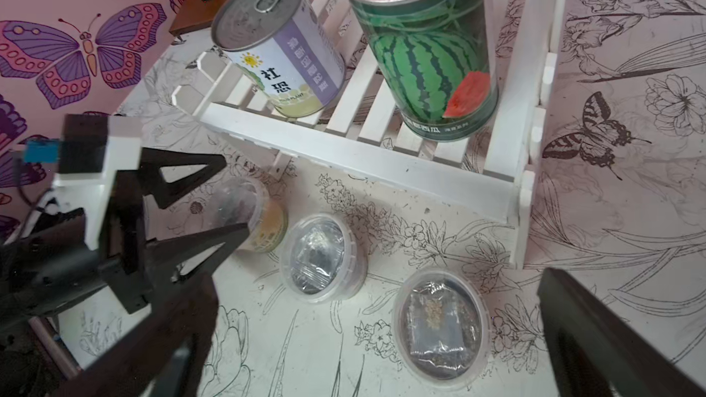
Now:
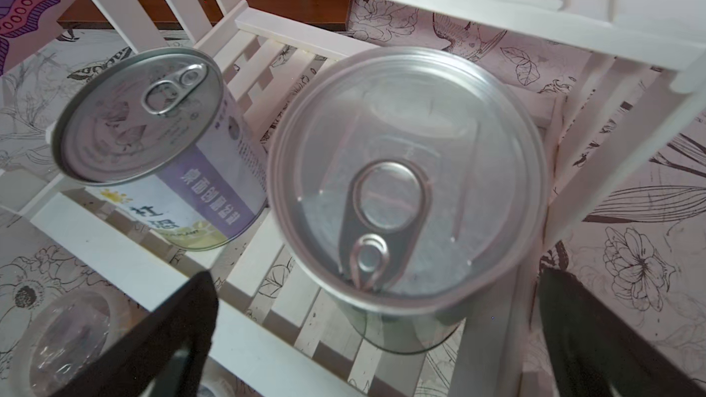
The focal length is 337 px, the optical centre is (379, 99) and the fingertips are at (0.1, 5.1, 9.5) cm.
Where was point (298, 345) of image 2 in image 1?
[381, 146]
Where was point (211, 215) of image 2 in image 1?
[309, 79]
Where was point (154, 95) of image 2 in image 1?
[261, 3]
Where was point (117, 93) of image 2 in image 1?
[240, 9]
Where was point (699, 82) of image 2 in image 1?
out of view
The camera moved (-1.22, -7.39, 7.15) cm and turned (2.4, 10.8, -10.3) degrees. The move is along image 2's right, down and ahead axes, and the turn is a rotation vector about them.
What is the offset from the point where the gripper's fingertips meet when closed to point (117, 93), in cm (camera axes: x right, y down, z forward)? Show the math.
In image 1: (240, 9)
Lens distortion: small, but non-square pixels can throw off triangulation
Estimated depth ≈ 16.6 cm
Right of the camera = (x - centre x) · depth / focal length = (117 - 379) · 16.6 / 337 = -12.9 cm
Down from the camera = (y - centre y) · depth / focal length = (93 - 99) · 16.6 / 337 = -0.3 cm
From the fingertips = (right, down, depth) - fingertips = (-12.9, -0.3, 16.6) - (0.1, 5.1, 9.5) = (-13.0, -5.4, 7.1) cm
Between the fingers? no
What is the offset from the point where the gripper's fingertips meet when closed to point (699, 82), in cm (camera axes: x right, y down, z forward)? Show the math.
In image 1: out of view, so can't triangulate
Estimated depth ≈ 8.3 cm
Right of the camera = (x - centre x) · depth / focal length = (699 - 379) · 8.3 / 337 = 7.9 cm
Down from the camera = (y - centre y) · depth / focal length = (82 - 99) · 8.3 / 337 = -0.4 cm
From the fingertips = (right, down, depth) - fingertips = (7.9, -0.4, 8.3) - (0.1, 5.1, 9.5) = (7.8, -5.5, -1.2) cm
Between the fingers? no
